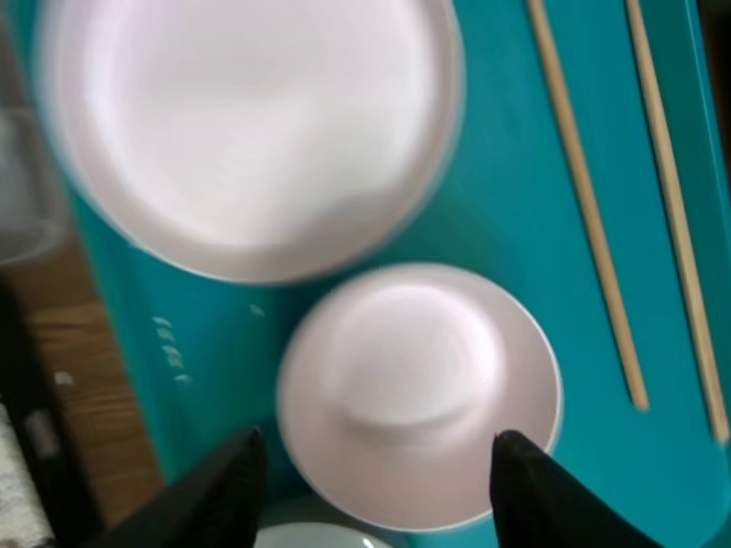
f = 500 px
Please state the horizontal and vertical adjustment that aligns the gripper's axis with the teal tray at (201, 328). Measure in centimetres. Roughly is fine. In the gripper's frame, pointing the fingers straight at the teal tray at (201, 328) calls for a shift of 9 cm to the left and 6 cm down.
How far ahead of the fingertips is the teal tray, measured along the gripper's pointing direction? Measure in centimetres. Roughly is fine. Projected onto the approach axis, the distance from the fingertips to the teal tray comes to 15 cm.
